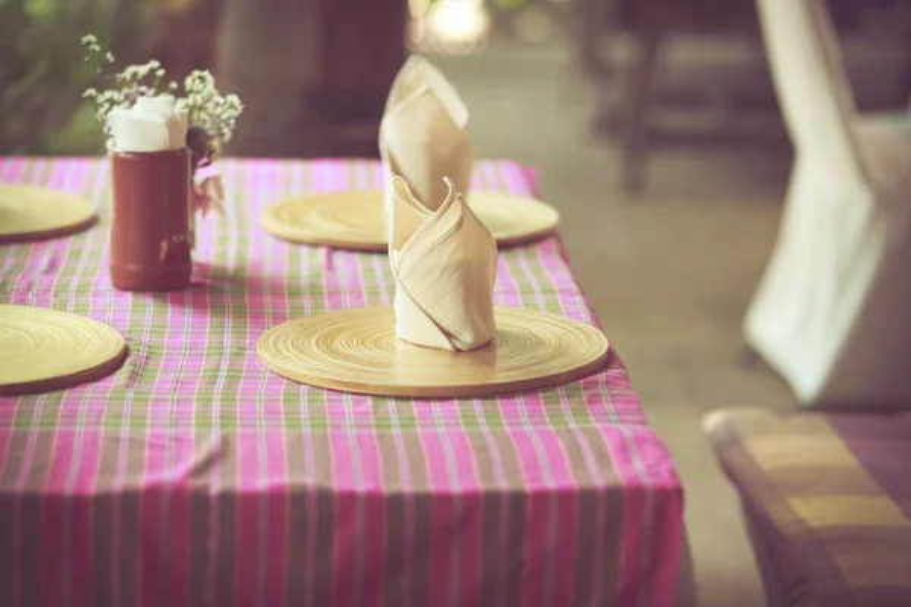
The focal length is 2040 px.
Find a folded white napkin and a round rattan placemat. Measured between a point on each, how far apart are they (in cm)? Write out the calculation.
Folded white napkin: at (441, 270), depth ≈ 179.5 cm
Round rattan placemat: at (427, 367), depth ≈ 176.7 cm
Offset in the image plane ≈ 8.5 cm
Depth offset = 179.5 - 176.7 = 2.8 cm
Distance = sqrt(offset in the image plane^2 + depth offset^2) = sqrt(8.5^2 + 2.8^2) = 8.9 cm
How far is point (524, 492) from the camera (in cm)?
156.1
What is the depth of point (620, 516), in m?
1.568
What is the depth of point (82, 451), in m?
1.601
